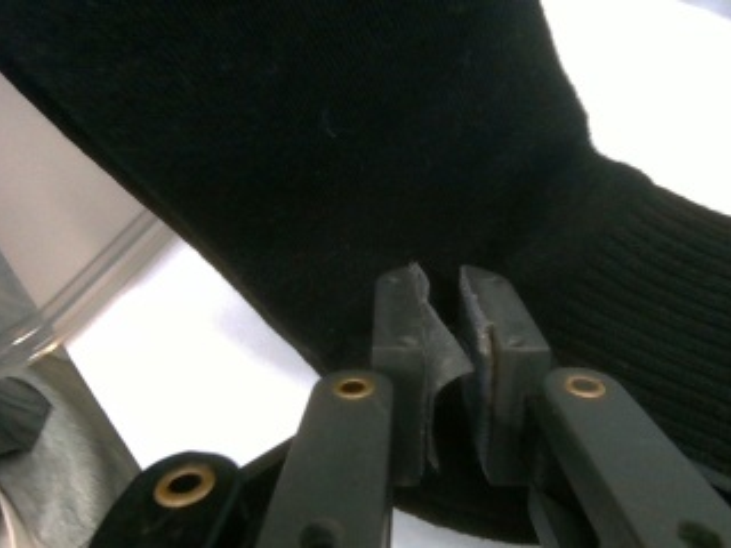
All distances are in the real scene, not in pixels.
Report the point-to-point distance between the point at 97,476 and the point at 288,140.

Roughly 25.5 cm

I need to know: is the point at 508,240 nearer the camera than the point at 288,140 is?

No

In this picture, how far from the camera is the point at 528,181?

Roughly 10.2 cm

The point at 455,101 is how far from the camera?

Roughly 8.7 cm

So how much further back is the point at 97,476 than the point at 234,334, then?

Roughly 12.5 cm

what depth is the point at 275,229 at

Roughly 8.0 cm

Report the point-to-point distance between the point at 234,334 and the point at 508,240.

Roughly 7.7 cm

